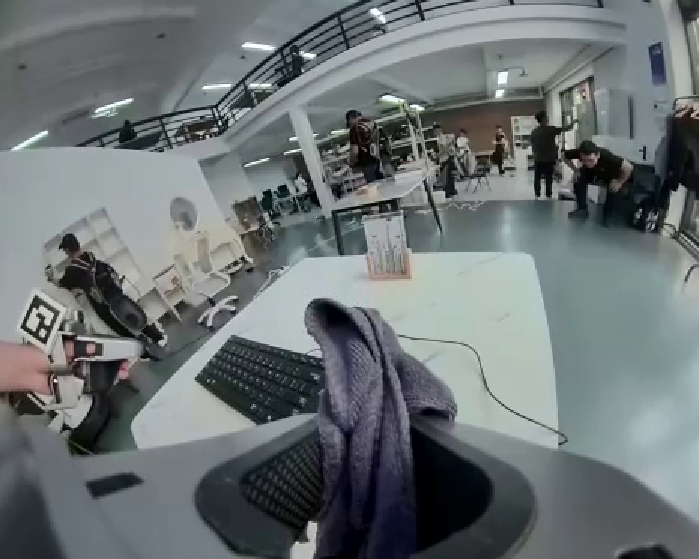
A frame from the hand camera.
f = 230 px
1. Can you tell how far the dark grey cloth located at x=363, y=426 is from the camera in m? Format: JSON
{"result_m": 0.08}
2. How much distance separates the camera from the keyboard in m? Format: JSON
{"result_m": 0.34}
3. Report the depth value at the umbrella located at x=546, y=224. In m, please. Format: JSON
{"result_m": null}
